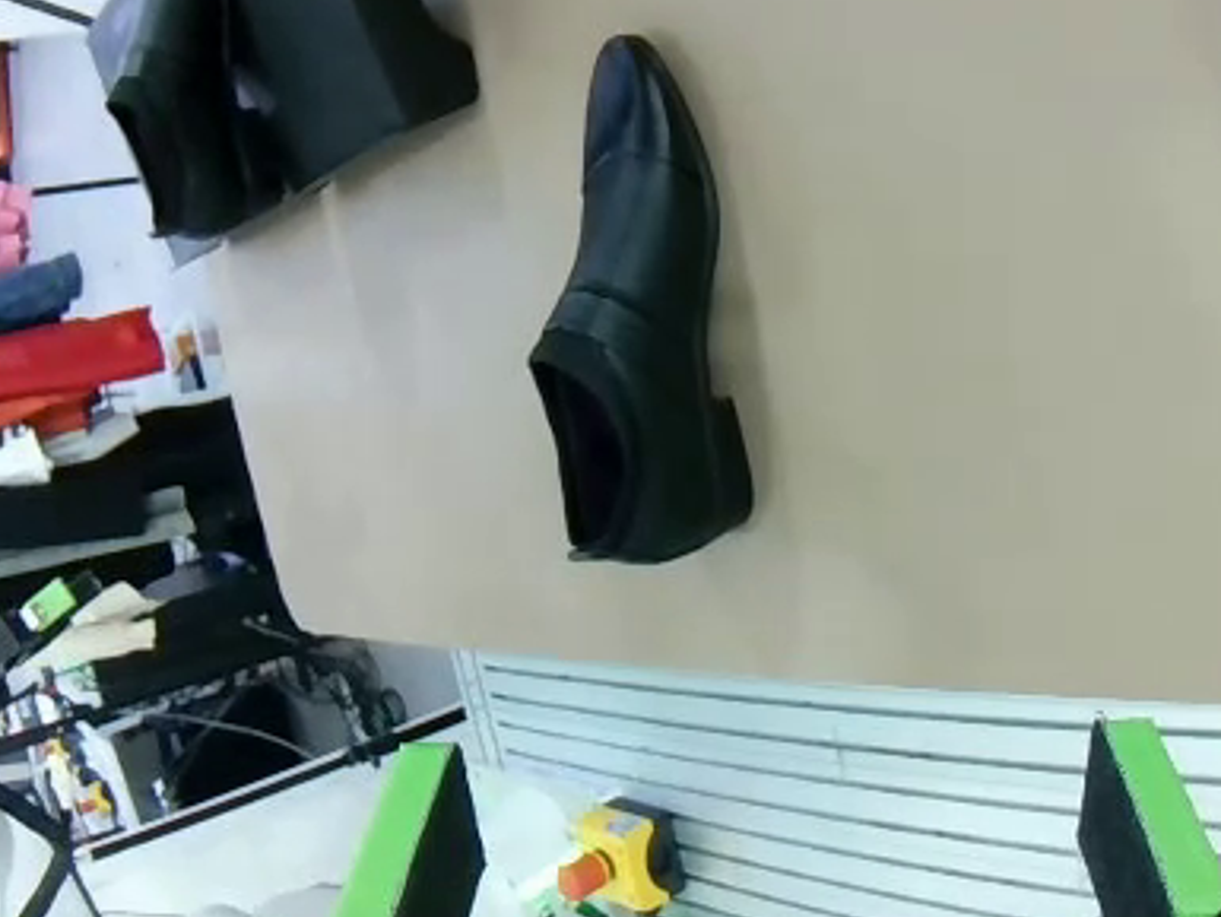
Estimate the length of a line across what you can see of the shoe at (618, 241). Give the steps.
True size ≈ 26.6 cm
Endpoints: (596, 57), (657, 558)
Apparent size = √((657 - 596)² + (558 - 57)²) = 505 px
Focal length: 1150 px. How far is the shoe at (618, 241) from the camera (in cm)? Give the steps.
Depth = focal length × true size / apparent size = 1150 × 26.6 / 505 = 60.6 cm
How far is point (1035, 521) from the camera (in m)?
0.50
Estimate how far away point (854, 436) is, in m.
0.56
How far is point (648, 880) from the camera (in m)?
0.94
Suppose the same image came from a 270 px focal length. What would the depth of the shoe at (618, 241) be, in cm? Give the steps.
Depth = focal length × true size / apparent size = 270 × 26.6 / 505 = 14.2 cm
